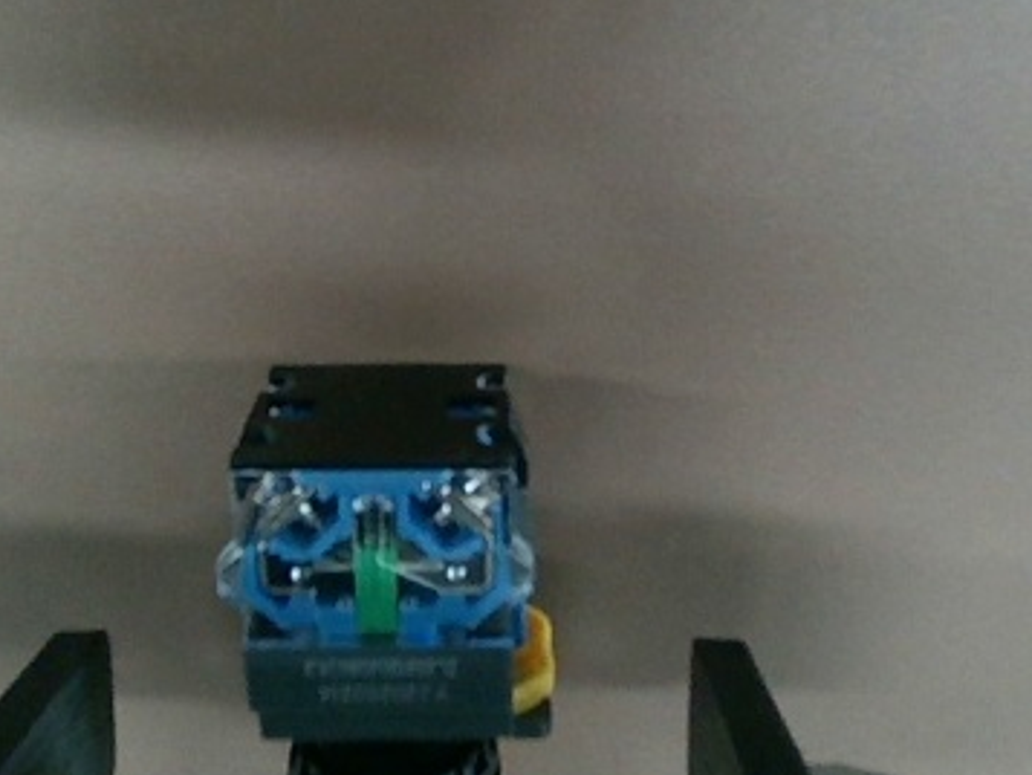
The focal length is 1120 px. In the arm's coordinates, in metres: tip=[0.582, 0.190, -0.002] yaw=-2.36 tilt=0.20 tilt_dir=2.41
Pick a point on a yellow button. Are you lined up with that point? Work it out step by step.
Yellow button: at (391, 637)
Going straight down, the gripper lands at: (410, 674)
Gap right in the picture ≈ -0.001 m
Gap up in the picture ≈ 0.025 m
Picture right, in the arm's axes = (cos(yaw), sin(yaw)) = (cos(-2.36), sin(-2.36)) = (-0.710, -0.704)
Picture up, in the arm's axes = (-sin(yaw), cos(yaw)) = (0.704, -0.710)
Move = gap right × picture right + gap up × picture up = -0.001 × (-0.710, -0.704) + 0.025 × (0.704, -0.710) = (0.018, -0.017) m
Goal = tip + move = (0.582, 0.190) + (0.018, -0.017) = (0.600, 0.173) m
Length of the move = √(0.018² + (-0.017)²) = 0.025 m
Lined up (within 0.02 m)? 0.025 ≥ 0.02, so no
